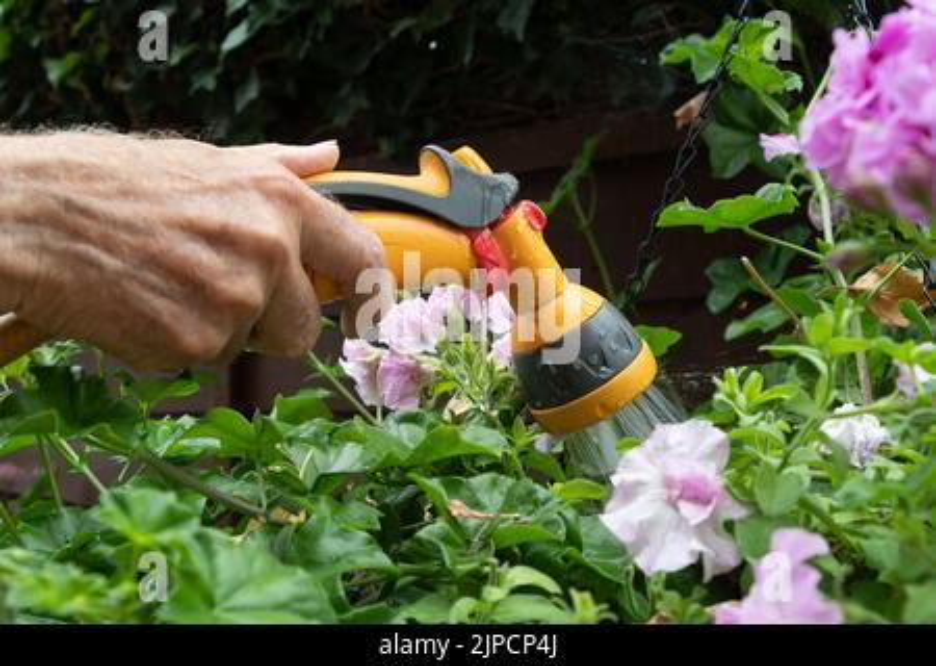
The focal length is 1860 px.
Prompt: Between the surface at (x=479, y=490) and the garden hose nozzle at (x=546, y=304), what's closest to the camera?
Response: The surface at (x=479, y=490)

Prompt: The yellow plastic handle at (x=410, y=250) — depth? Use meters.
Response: Approx. 0.803 meters

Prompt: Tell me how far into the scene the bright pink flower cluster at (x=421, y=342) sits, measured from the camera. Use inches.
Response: Approx. 34.2 inches

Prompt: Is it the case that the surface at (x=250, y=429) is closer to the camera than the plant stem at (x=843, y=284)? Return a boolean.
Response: True

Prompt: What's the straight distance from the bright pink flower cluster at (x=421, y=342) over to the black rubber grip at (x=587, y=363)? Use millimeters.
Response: Approx. 100 millimeters

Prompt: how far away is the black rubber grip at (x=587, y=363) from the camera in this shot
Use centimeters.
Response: Approx. 80.0 centimeters

